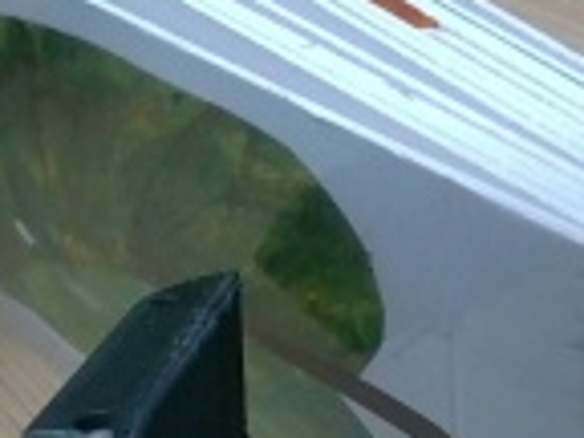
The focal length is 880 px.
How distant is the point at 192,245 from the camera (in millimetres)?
128

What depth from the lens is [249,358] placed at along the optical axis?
5.17 inches

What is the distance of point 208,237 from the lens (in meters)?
0.12

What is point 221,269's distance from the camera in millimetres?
122

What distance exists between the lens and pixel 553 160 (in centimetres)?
7.7

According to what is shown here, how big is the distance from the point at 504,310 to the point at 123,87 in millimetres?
62

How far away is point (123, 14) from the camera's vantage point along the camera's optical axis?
0.10 metres

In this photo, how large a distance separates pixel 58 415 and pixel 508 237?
0.129 ft

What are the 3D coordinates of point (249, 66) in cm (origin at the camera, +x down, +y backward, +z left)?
(-1.6, -9.5, 0.4)

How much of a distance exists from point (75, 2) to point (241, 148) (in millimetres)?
30

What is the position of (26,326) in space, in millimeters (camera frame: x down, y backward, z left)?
(28, -234, 67)

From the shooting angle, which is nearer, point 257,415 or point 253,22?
point 253,22

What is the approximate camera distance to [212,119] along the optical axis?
10.0cm

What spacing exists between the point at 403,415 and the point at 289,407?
3.5cm

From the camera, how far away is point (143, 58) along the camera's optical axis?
0.349ft

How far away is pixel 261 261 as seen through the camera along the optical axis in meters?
0.11

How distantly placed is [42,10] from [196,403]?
0.225ft

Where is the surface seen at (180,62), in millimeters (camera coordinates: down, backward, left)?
(-16, -99, 11)

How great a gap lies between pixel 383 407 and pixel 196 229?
0.125ft
